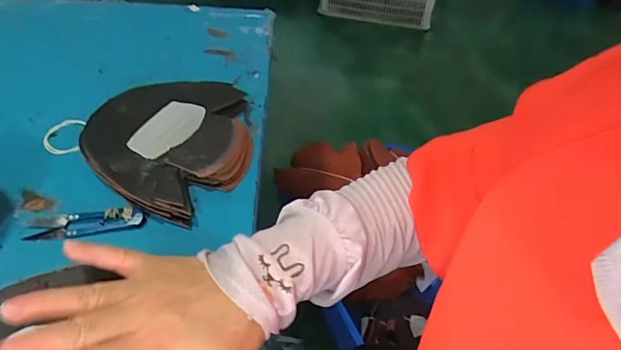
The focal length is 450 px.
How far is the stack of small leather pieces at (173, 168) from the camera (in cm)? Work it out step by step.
Endpoints: (79, 147), (253, 147)
Real size ≈ 19.8 cm
Size in the image = 253 - 79 = 174 px
Distance = focal length × real size / size in the image = 450 × 19.8 / 174 = 51.2 cm
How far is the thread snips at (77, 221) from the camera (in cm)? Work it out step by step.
Endpoints: (23, 237), (146, 220)
Real size ≈ 12.0 cm
Size in the image = √((146 - 23)² + (237 - 220)²) = 124 px
Distance = focal length × real size / size in the image = 450 × 12.0 / 124 = 43.5 cm
